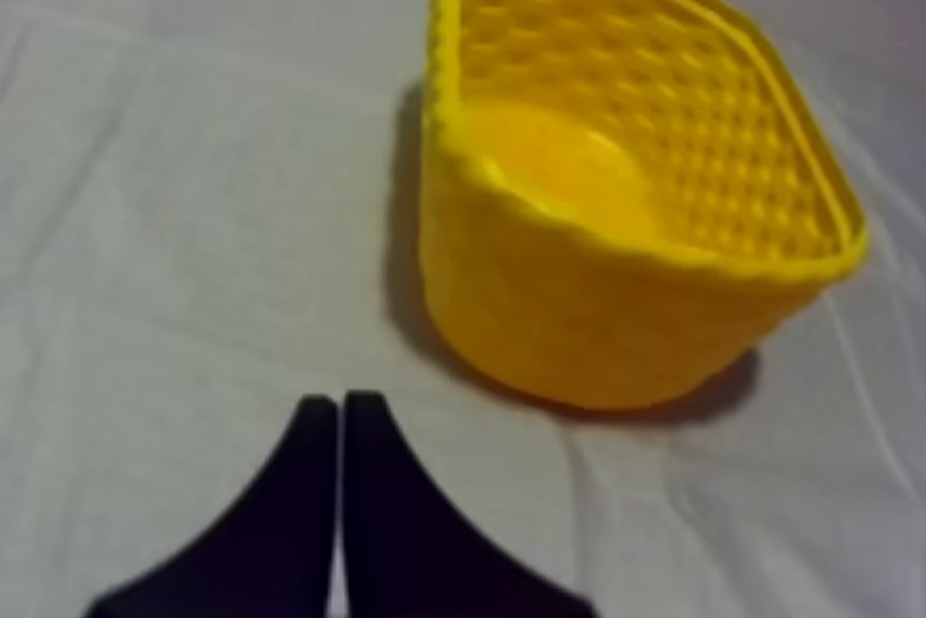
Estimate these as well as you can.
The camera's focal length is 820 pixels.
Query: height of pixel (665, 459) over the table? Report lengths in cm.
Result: 0.0
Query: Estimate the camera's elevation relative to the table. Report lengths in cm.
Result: 25.4
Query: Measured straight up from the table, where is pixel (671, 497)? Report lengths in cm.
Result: 0.0
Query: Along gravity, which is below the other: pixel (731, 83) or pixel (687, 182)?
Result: pixel (687, 182)
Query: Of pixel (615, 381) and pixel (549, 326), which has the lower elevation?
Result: pixel (615, 381)
